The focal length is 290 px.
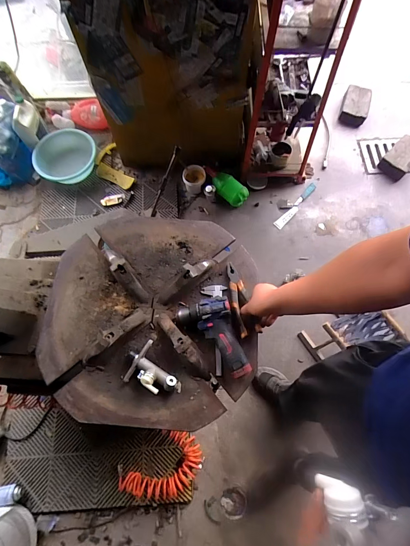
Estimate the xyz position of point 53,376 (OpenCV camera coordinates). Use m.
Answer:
(-0.364, 0.249, 0.692)

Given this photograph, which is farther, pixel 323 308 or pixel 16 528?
pixel 16 528

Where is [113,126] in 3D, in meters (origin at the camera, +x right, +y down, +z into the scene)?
(-0.542, -0.865, 1.703)

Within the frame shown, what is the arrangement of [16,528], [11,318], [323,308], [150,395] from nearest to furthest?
[323,308] < [150,395] < [11,318] < [16,528]

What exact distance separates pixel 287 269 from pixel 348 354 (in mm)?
806

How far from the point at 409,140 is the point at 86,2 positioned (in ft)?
5.67

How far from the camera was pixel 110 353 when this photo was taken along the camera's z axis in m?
0.71

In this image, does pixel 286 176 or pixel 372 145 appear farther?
pixel 372 145

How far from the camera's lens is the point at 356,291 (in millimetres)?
425

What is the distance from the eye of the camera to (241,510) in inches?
43.14

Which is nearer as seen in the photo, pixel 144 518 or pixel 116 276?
pixel 116 276

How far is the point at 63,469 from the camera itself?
1155mm

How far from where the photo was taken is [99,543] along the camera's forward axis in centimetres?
106.5

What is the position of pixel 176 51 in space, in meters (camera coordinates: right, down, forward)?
(-0.135, -1.053, 1.373)

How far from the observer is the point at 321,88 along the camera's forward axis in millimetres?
1275

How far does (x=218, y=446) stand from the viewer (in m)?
1.16

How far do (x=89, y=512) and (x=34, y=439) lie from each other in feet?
1.20

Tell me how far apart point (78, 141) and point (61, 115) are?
0.41 metres

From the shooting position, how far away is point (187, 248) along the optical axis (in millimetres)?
804

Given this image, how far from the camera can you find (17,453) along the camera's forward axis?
1189mm

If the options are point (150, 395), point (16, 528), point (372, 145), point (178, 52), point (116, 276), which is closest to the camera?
point (150, 395)

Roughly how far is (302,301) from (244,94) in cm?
131.0

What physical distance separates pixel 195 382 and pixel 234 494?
74.5 centimetres
